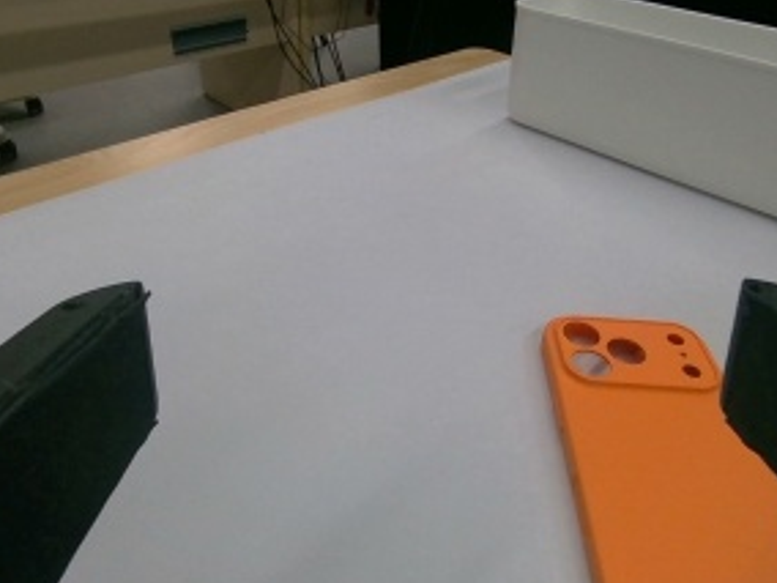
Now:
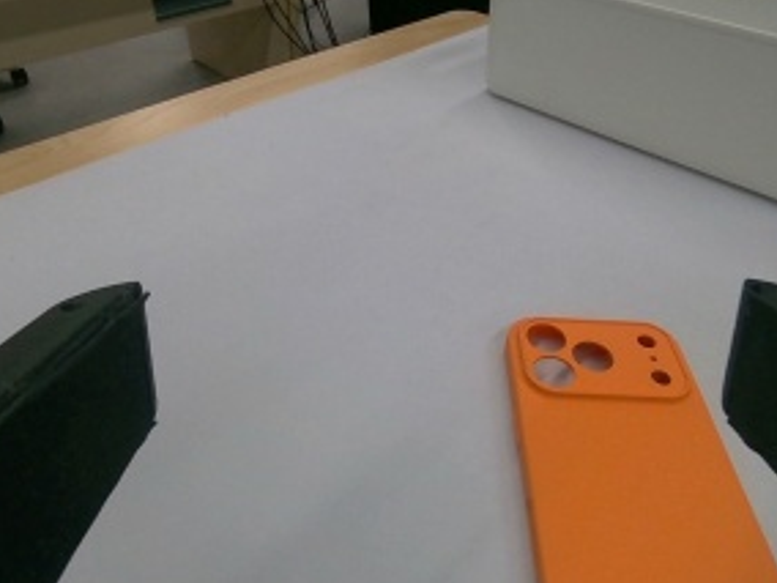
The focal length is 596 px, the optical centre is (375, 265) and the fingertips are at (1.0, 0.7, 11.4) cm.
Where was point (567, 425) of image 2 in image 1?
[608, 411]
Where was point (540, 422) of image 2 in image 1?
[582, 408]
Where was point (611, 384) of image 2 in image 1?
[646, 376]
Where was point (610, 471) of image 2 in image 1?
[650, 452]
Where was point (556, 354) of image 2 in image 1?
[592, 349]
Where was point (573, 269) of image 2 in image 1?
[600, 277]
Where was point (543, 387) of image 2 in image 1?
[582, 376]
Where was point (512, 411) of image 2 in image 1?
[552, 400]
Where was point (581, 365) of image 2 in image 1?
[616, 359]
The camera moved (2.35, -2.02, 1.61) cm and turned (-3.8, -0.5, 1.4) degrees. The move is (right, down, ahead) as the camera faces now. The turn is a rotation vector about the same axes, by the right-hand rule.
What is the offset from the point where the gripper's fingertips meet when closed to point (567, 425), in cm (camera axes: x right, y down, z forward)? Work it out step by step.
In image 1: (608, 411)
Lens distortion: small
Without the rotation = (608, 411) rotated by (3.8, 0.5, -1.4) degrees = (614, 364)
Shift in y = 364 - 425 = -61 px
Pixels from centre = 364 - 265 = 99 px
Depth = (focal length * move down - pixels from centre * move ahead) / shift = (596 * (-2.02) - 99 * 1.61) / (-61) = (-1203.92 - 159.39) / (-61) = -1363.31 / (-61) = 22.3 cm
Right of the camera = (x - centre x) * depth / focal length = (567 - 375) * 22.3 / 596 = 7.2 cm
Down from the camera = (y - centre y) * depth / focal length = (425 - 265) * 22.3 / 596 = 6.0 cm
Offset = (right, down, depth) - fingertips = (7.2, 6.0, 22.3) - (1.0, 0.7, 11.4) = (6.2, 5.3, 10.9) cm
Between the fingers? no
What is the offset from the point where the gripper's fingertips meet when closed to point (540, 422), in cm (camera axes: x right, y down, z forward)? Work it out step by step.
In image 1: (582, 408)
Lens distortion: small
Without the rotation = (582, 408) rotated by (3.8, 0.5, -1.4) degrees = (588, 362)
Shift in y = 362 - 422 = -60 px
Pixels from centre = 362 - 265 = 97 px
Depth = (focal length * move down - pixels from centre * move ahead) / shift = (596 * (-2.02) - 97 * 1.61) / (-60) = (-1203.92 - 156.17) / (-60) = -1360.09 / (-60) = 22.7 cm
Right of the camera = (x - centre x) * depth / focal length = (540 - 375) * 22.7 / 596 = 6.3 cm
Down from the camera = (y - centre y) * depth / focal length = (422 - 265) * 22.7 / 596 = 6.0 cm
Offset = (right, down, depth) - fingertips = (6.3, 6.0, 22.7) - (1.0, 0.7, 11.4) = (5.3, 5.3, 11.3) cm
Between the fingers? no
